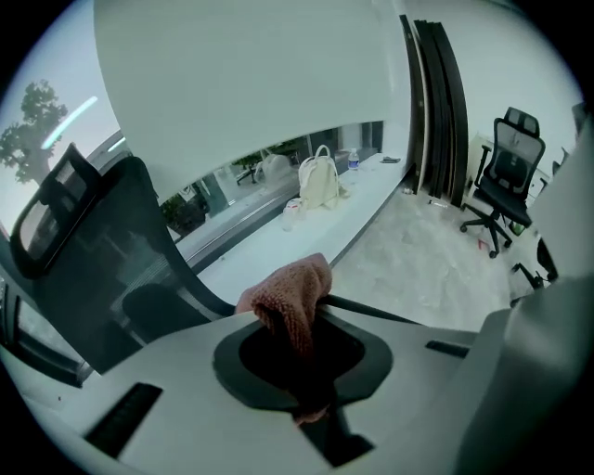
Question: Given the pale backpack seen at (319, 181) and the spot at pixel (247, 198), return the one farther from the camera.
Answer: spot at pixel (247, 198)

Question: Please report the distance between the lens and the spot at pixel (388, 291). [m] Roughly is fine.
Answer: 0.72

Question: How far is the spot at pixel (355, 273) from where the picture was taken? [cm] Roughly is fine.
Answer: 85

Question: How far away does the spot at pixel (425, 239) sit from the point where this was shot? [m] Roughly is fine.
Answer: 0.87

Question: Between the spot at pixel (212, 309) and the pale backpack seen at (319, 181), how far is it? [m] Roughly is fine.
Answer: 0.65

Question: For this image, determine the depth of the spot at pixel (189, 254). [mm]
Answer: 620

